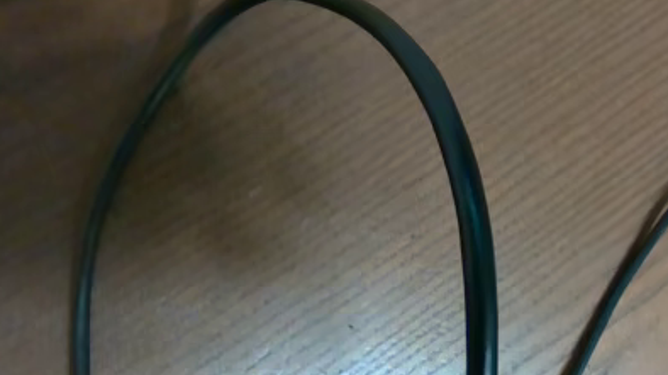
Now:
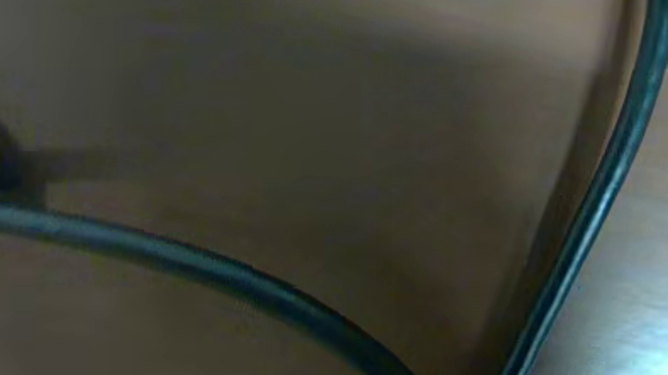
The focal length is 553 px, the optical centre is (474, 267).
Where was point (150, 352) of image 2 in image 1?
[277, 228]
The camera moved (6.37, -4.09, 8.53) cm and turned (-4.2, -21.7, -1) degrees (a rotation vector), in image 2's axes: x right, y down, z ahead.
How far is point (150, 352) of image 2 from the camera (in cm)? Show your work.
Match in image 1: (277, 228)
Lens distortion: small
Without the rotation = (277, 228) rotated by (4.2, 21.7, 1) degrees = (495, 188)
Shift in x = 495 - 150 = 345 px
Pixels from centre = 495 - 474 = 21 px
Depth = (focal length * move right - pixels from centre * move ahead) / shift = (553 * 6.37 - 21 * 8.53) / 345 = (3522.61 - 179.13) / 345 = 3343.48 / 345 = 9.7 cm
